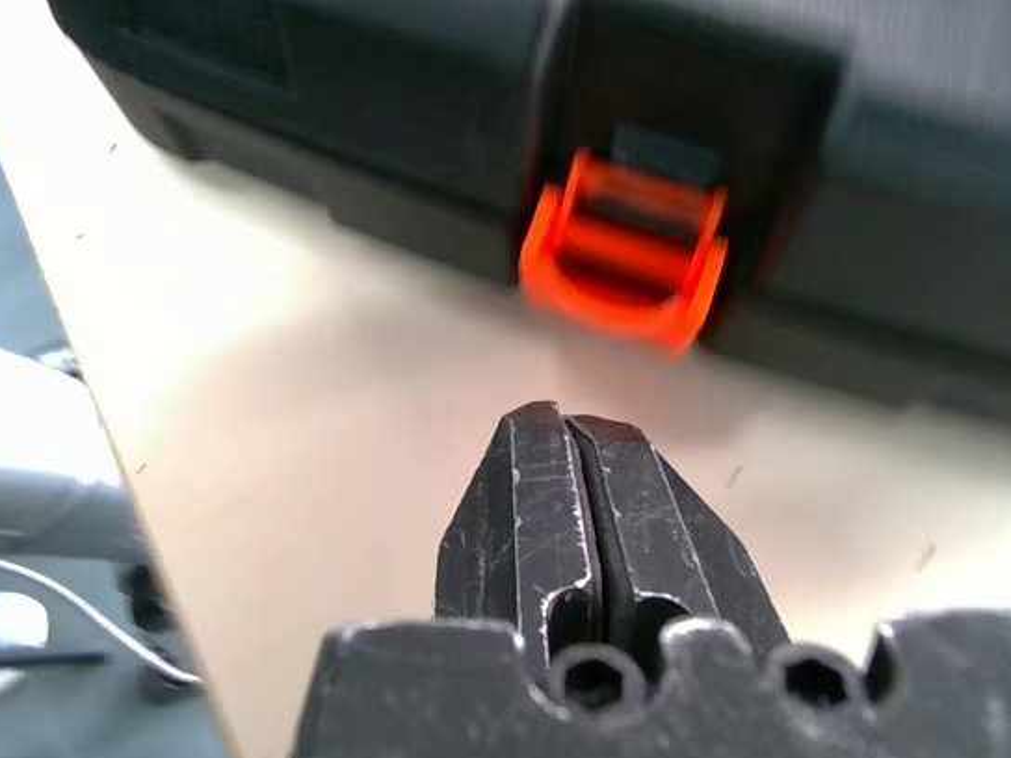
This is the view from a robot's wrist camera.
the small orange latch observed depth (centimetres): 11.1
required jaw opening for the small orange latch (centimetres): 2.9
